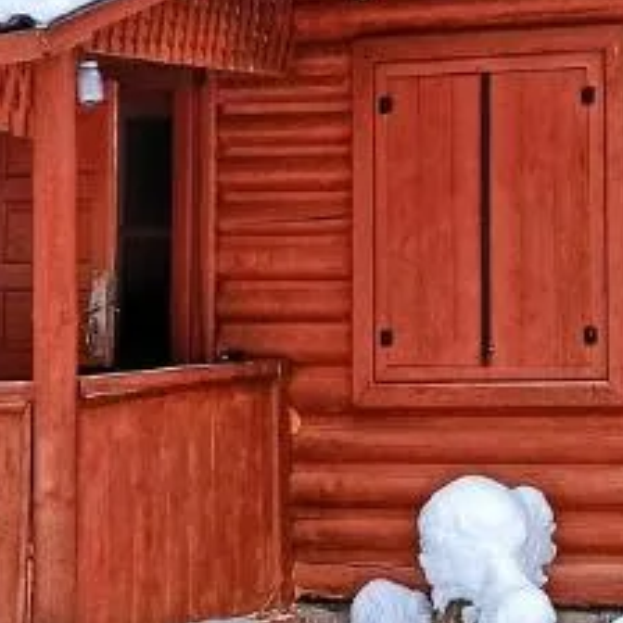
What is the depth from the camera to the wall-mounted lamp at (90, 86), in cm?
1030.5
